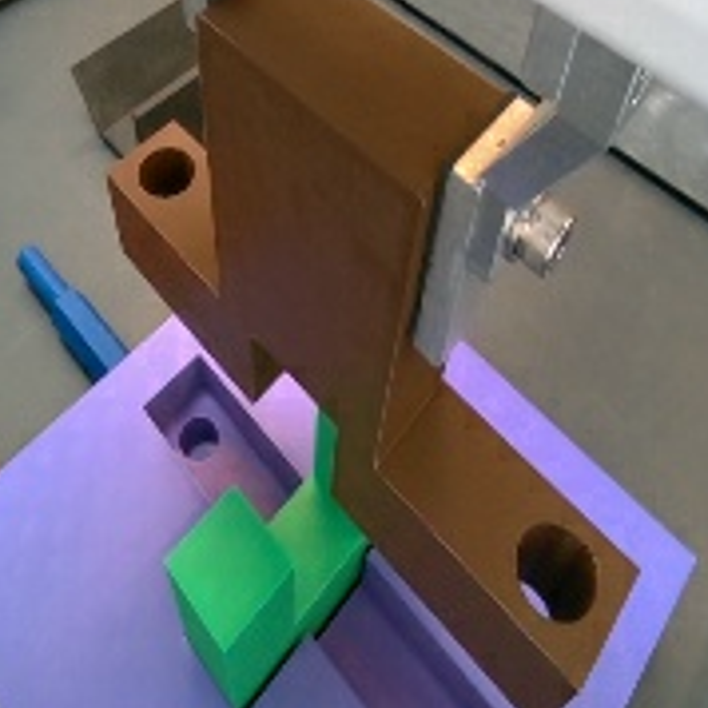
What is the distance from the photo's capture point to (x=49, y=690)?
22.1 cm

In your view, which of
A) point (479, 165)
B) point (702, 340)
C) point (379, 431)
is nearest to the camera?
point (479, 165)

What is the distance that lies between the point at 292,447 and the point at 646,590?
0.151 m

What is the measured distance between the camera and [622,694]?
243 millimetres

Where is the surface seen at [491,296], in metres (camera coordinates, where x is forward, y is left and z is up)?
(0.397, -0.085, 0.027)

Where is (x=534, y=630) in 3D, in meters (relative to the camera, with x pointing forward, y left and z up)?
(0.155, -0.043, -0.050)

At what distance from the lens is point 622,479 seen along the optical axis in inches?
13.65

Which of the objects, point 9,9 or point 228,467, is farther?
point 9,9

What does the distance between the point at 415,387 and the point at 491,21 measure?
0.409 m

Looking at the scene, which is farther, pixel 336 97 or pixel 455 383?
pixel 455 383

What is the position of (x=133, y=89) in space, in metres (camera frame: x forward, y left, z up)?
(0.444, 0.163, 0.147)

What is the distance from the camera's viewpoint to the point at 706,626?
1.030ft

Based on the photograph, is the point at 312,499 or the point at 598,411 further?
the point at 598,411

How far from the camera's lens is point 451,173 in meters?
0.118

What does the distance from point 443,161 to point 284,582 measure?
0.386 ft

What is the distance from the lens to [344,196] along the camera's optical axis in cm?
12.7

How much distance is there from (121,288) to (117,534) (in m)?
0.161

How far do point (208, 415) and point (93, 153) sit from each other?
21.7 centimetres

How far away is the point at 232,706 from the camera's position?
0.720 ft

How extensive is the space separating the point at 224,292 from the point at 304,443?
0.342 feet

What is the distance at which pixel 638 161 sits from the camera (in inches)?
17.99

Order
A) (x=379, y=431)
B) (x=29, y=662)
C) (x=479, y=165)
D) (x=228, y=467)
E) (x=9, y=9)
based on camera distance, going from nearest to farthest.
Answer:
(x=479, y=165) < (x=379, y=431) < (x=29, y=662) < (x=228, y=467) < (x=9, y=9)

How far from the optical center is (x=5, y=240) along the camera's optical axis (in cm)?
38.7
